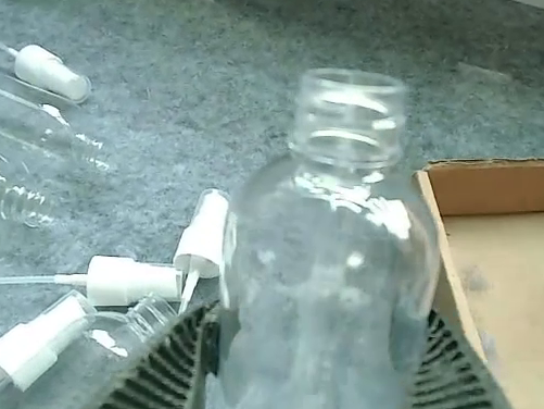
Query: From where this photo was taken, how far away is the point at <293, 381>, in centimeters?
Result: 12.4 centimeters
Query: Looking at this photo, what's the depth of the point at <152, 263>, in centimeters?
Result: 24.5 centimeters
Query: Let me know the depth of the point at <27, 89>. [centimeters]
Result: 31.2 centimeters
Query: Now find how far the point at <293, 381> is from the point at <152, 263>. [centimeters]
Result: 13.7 centimeters
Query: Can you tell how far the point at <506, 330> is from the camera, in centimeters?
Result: 22.3 centimeters
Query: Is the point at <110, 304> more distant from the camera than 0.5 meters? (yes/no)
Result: no
